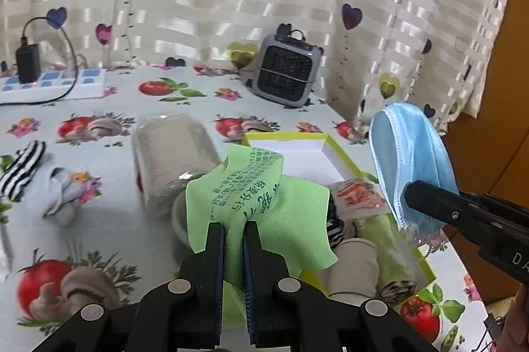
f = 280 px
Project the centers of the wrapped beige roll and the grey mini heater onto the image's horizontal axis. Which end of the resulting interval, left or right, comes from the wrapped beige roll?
Left
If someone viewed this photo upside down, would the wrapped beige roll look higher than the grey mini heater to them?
Yes
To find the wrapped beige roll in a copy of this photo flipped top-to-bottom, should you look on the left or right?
Left
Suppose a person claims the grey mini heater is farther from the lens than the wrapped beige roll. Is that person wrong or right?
Right
